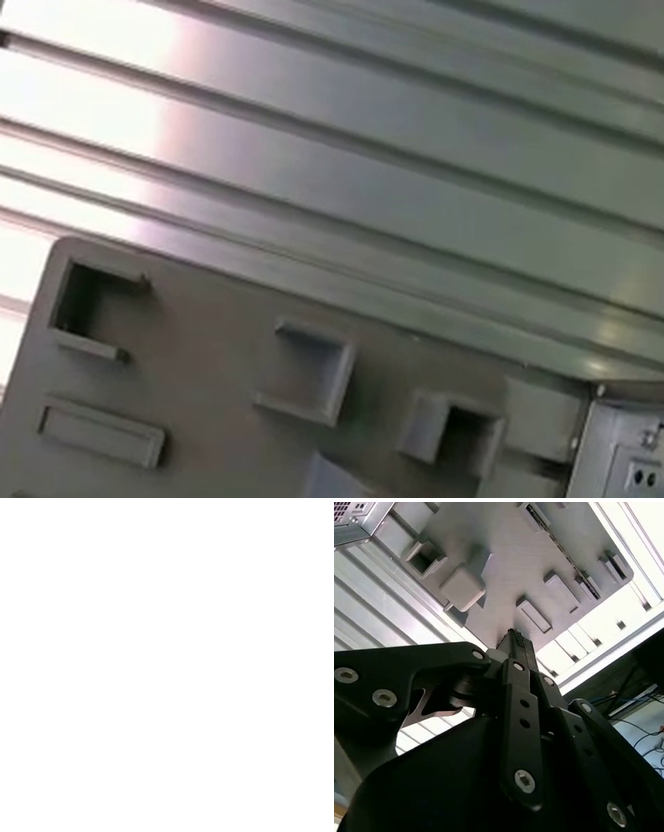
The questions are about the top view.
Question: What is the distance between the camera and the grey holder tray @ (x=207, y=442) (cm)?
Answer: I'd say 36.0 cm.

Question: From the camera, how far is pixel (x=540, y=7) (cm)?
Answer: Roughly 41.9 cm from the viewpoint.

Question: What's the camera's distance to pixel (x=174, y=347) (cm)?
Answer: It's 36.5 cm away.

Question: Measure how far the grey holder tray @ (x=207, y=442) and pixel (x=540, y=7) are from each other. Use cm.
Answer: The distance is about 25.7 cm.

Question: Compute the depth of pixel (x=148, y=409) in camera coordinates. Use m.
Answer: Estimated at 0.358 m.

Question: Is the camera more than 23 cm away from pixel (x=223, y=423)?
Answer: Yes.

